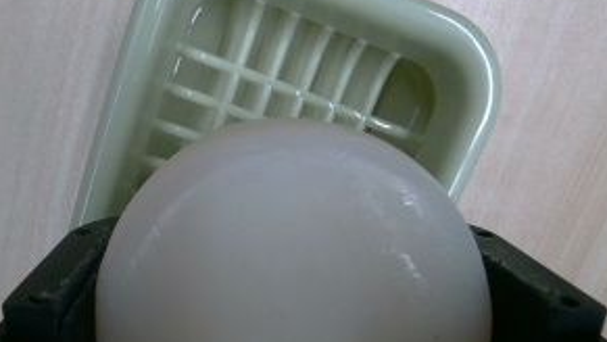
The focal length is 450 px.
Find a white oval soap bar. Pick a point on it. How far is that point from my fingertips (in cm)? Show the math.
Where the fingertips would meet: pixel (276, 249), depth ≈ 11.4 cm
White oval soap bar: pixel (295, 295), depth ≈ 6.8 cm
Ahead = object depth − fingertip depth = 6.8 − 11.4 = -4.6 cm
Right of the fingertips ≈ -0.1 cm
Down from the fingertips ≈ 0.4 cm
Straight-line distance = √(ahead² + right² + down²) = √((-4.6)² + (-0.1)² + 0.4²) = 4.6 cm
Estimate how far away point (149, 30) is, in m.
0.097
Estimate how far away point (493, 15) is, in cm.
12.5
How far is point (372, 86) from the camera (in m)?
0.118
